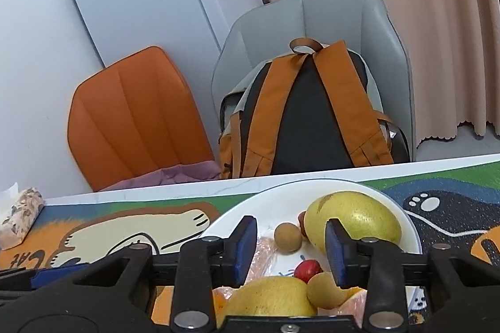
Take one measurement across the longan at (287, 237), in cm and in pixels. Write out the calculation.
Real span ≈ 2.9 cm
Edges: (282, 223), (293, 253)
Span in the image = √((293 - 282)² + (253 - 223)²) = 32 px
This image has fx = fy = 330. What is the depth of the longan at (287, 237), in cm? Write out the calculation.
Depth = focal length × real span / span in the image = 330 × 2.9 / 32 = 29.9 cm
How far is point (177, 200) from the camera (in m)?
0.44
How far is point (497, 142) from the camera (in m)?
1.34
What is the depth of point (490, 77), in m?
1.24
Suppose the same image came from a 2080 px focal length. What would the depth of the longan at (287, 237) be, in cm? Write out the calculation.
Depth = focal length × real span / span in the image = 2080 × 2.9 / 32 = 188.5 cm
